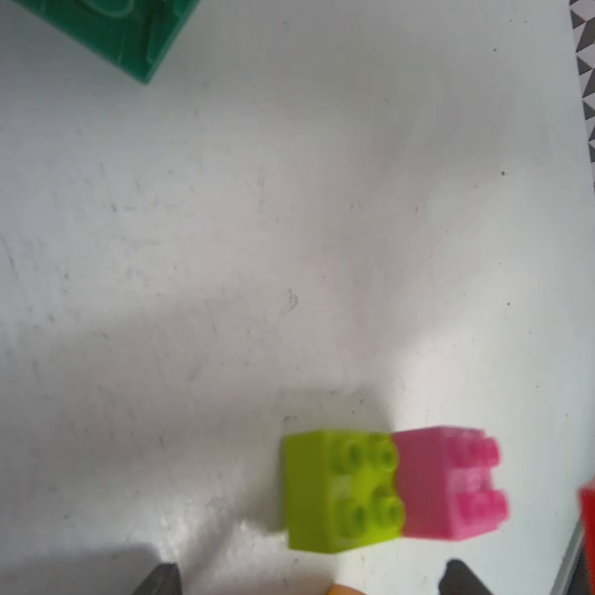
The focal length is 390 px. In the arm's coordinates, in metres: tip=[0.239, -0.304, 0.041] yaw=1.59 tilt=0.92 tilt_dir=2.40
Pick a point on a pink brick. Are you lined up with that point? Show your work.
Pink brick: pixel (449, 481)
Going straight down, the gripper lands at: (240, 547)
Error right in the picture ≈ 0.053 m
Error up in the picture ≈ 0.016 m
Picture right, in the arm's axes = (cos(yaw), sin(yaw)) = (cos(1.59), sin(1.59)) = (-0.019, 1.000)
Picture up, in the arm's axes = (-sin(yaw), cos(yaw)) = (-1.000, -0.019)
Move = error right × picture right + error up × picture up = 0.053 × (-0.019, 1.000) + 0.016 × (-1.000, -0.019) = (-0.017, 0.053) m
New position = tip + move = (0.239, -0.304) + (-0.017, 0.053) = (0.222, -0.251) m
Distance to move = √((-0.017)² + 0.053²) = 0.056 m
Lined up (within 0.02 m)? 0.056 ≥ 0.02, so no
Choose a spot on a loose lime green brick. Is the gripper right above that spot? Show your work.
Loose lime green brick: pixel (338, 489)
Going straight down, the gripper lands at: (240, 547)
Error right in the picture ≈ 0.020 m
Error up in the picture ≈ 0.016 m
Picture right, in the arm's axes = (cos(yaw), sin(yaw)) = (cos(1.59), sin(1.59)) = (-0.019, 1.000)
Picture up, in the arm's axes = (-sin(yaw), cos(yaw)) = (-1.000, -0.019)
Move = error right × picture right + error up × picture up = 0.020 × (-0.019, 1.000) + 0.016 × (-1.000, -0.019) = (-0.016, 0.020) m
New position = tip + move = (0.239, -0.304) + (-0.016, 0.020) = (0.223, -0.284) m
Distance to move = √((-0.016)² + 0.020²) = 0.026 m
Lined up (within 0.02 m)? 0.026 ≥ 0.02, so no
